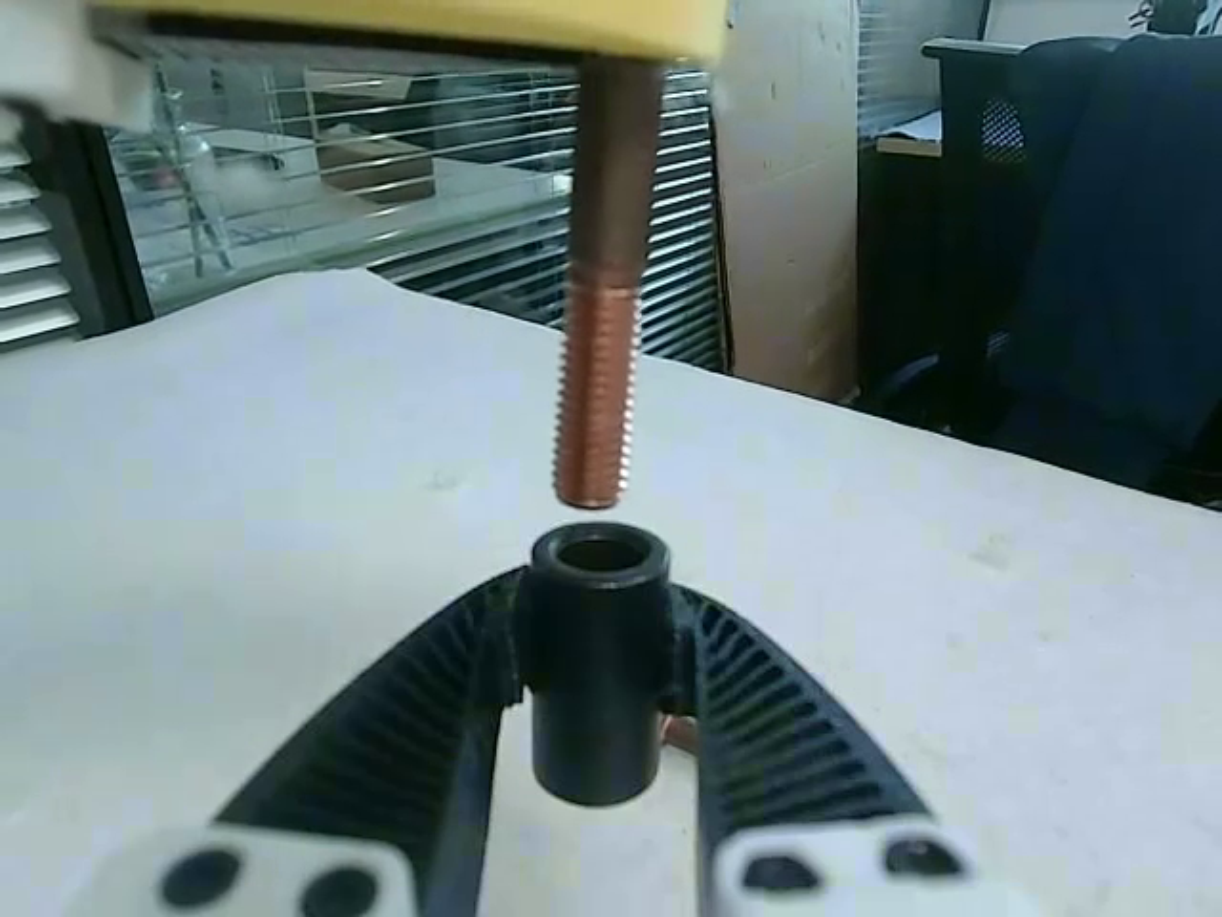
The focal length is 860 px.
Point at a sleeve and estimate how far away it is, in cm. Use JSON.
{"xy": [598, 669], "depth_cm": 11.9}
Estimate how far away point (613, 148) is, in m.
0.101
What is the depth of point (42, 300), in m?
0.651
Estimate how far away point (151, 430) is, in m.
0.513
